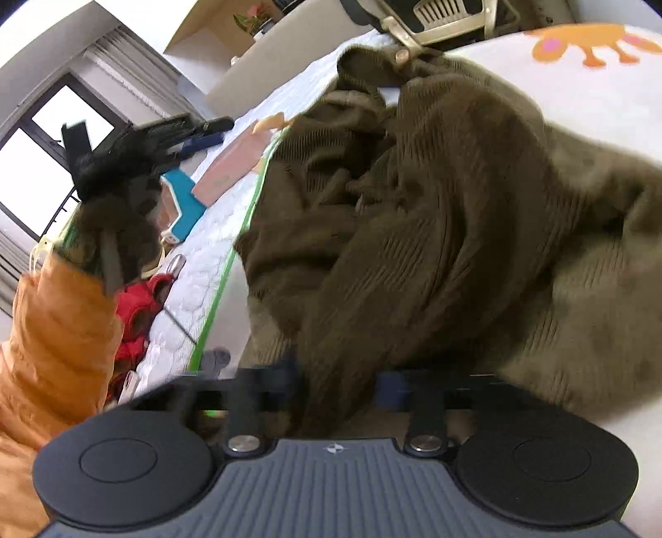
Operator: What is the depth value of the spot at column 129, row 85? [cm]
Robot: Estimated at 175.6 cm.
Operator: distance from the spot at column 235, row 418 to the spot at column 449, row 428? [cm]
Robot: 5.1 cm
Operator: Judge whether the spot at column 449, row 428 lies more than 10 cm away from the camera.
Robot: No.
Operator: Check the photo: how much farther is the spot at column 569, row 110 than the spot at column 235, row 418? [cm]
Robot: The gap is 10.6 cm.
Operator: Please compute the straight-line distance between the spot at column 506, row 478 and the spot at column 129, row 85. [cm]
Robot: Best guess: 302.1 cm.
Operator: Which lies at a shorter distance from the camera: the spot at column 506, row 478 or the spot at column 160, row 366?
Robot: The nearer one is the spot at column 506, row 478.
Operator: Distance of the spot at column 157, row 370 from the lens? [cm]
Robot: I'd estimate 42.4 cm.
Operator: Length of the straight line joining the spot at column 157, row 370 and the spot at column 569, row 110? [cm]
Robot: Just about 62.0 cm.
